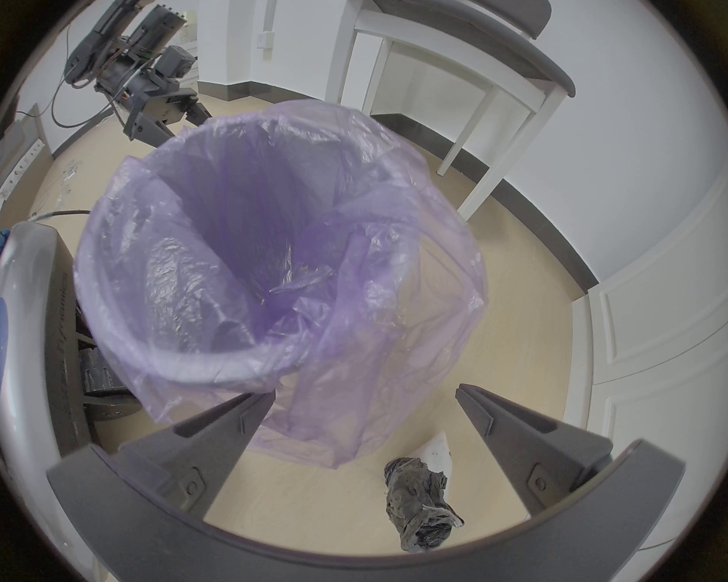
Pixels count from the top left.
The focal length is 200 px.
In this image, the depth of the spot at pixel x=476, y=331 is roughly 38.7 cm.
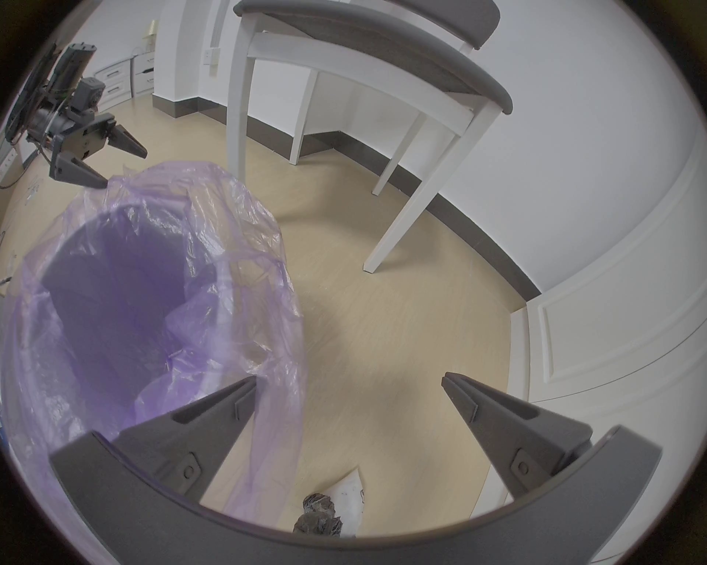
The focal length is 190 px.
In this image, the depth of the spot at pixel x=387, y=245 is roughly 39.9 cm.
